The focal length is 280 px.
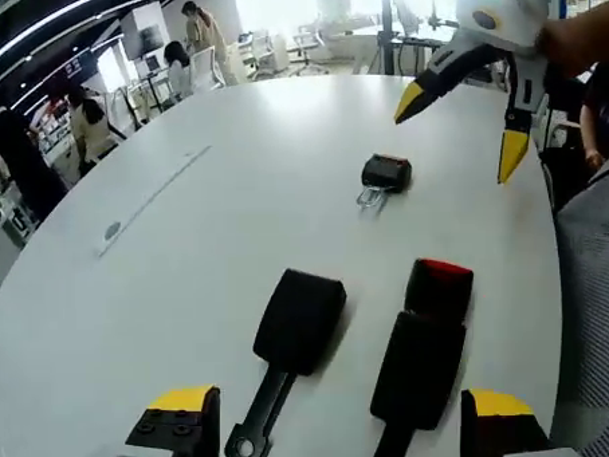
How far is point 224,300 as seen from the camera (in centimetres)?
24.2

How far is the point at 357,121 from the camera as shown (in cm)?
46.1

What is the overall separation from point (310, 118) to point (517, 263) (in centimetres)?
42.2

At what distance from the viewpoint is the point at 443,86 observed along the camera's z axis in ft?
0.73

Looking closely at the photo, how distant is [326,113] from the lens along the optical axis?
0.51 meters

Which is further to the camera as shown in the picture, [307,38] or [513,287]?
[307,38]

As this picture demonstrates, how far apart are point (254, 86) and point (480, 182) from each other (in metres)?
0.76

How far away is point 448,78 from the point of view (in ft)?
0.71

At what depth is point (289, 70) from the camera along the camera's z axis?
3465 mm

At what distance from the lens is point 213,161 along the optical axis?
440 millimetres

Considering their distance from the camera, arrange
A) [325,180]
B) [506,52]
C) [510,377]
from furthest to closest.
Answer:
[325,180] > [506,52] > [510,377]

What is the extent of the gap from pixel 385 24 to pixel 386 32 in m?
0.04

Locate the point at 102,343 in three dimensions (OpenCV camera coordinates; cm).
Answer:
(-21.7, 11.3, 22.5)

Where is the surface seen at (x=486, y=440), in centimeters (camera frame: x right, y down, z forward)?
(5.3, 6.2, 5.4)

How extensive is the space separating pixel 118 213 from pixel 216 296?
0.29 meters

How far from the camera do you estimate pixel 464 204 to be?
0.27m

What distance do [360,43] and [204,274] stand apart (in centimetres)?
271.8

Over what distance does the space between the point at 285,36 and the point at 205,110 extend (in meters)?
3.58

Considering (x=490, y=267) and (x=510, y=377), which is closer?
(x=510, y=377)

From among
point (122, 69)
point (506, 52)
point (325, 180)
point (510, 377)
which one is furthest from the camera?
point (122, 69)

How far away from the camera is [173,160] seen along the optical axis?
1.609 ft

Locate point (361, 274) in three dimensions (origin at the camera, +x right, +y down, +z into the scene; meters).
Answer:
(0.048, 0.039, 0.235)

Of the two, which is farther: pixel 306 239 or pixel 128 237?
pixel 128 237
